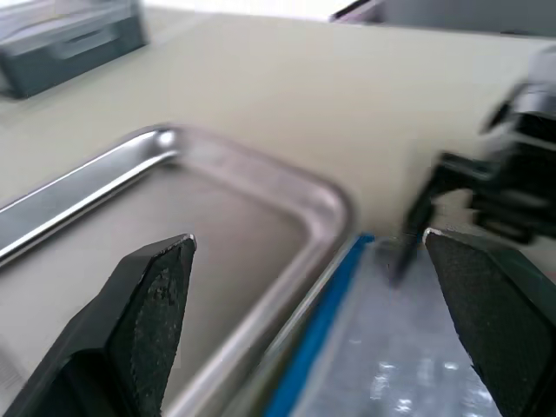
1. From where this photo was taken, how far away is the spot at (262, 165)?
275 mm.
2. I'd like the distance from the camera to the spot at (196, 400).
157 mm.
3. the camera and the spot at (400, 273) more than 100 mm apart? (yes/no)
Yes.
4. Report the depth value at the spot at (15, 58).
422 mm.
